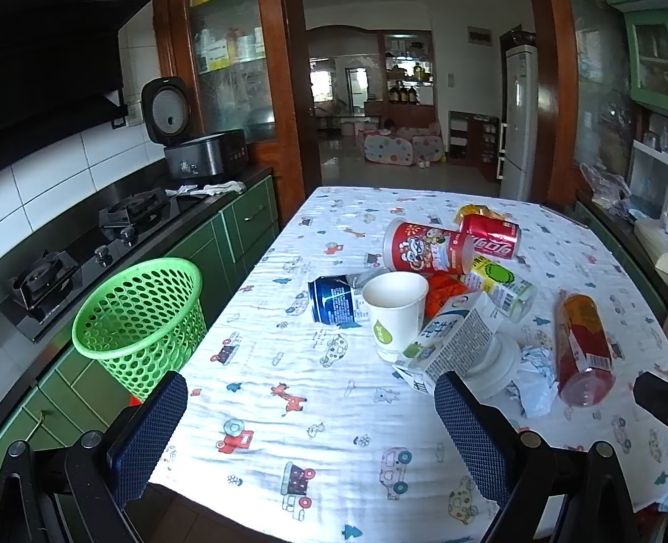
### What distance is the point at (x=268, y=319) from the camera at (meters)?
0.413 meters

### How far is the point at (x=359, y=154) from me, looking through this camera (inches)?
175.1 inches

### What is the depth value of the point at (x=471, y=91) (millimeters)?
3490 millimeters

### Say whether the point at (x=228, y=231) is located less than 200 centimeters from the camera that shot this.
yes

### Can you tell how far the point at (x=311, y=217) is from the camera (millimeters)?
685 millimeters

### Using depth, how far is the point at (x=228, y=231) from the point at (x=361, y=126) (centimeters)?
458.8 centimeters

